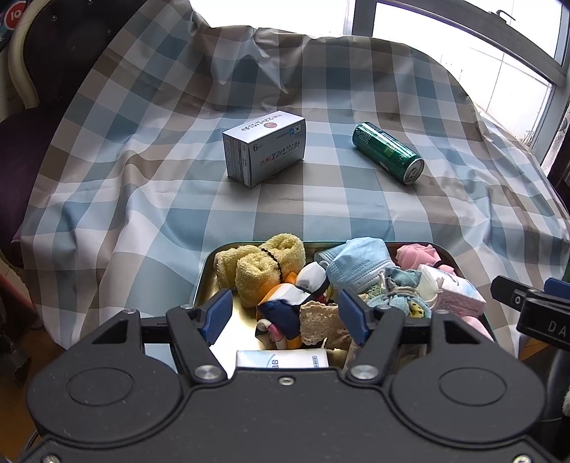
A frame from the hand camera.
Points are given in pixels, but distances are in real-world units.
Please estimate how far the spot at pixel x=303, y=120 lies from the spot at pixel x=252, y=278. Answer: 271 mm
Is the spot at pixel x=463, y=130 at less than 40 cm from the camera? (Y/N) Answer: N
